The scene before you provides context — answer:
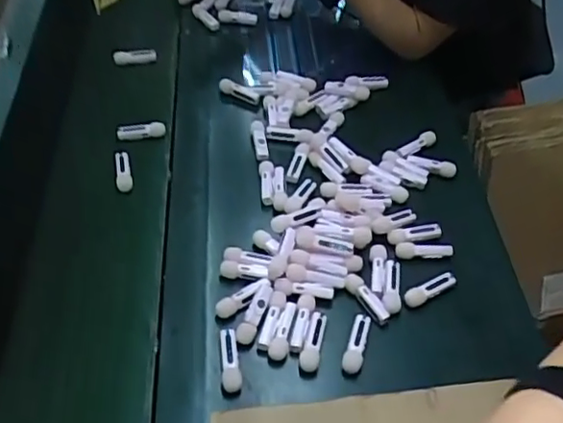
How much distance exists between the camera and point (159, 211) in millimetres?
748

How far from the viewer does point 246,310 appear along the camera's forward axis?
0.64 m

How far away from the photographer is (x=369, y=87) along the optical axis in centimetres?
89.6

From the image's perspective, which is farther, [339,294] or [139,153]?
[139,153]

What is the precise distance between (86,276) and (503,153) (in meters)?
0.62

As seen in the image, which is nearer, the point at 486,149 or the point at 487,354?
the point at 487,354

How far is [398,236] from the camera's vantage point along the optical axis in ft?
2.36

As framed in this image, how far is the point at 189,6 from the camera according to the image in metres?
1.04

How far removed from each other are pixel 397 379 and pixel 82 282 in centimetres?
36.8

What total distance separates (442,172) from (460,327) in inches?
9.15

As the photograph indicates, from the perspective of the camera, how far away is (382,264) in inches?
27.09

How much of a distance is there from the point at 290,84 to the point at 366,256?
32.2 cm

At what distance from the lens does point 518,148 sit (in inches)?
35.50

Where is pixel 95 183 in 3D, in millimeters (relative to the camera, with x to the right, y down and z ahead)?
(-239, -36, 770)

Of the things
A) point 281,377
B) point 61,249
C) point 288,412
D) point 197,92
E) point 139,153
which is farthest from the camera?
point 197,92

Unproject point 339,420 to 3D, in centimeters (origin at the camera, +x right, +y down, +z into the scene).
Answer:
(5.1, 18.3, 52.7)

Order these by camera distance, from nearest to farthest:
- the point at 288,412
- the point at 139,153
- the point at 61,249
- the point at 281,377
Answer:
the point at 288,412 < the point at 281,377 < the point at 61,249 < the point at 139,153

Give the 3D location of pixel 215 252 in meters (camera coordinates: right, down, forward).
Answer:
(-0.075, 0.046, 0.681)

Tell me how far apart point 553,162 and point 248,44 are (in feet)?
1.74

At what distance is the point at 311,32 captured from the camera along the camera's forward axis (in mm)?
1027

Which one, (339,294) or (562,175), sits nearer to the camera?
(339,294)

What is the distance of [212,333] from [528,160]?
568 mm

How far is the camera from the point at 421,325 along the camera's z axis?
645 mm
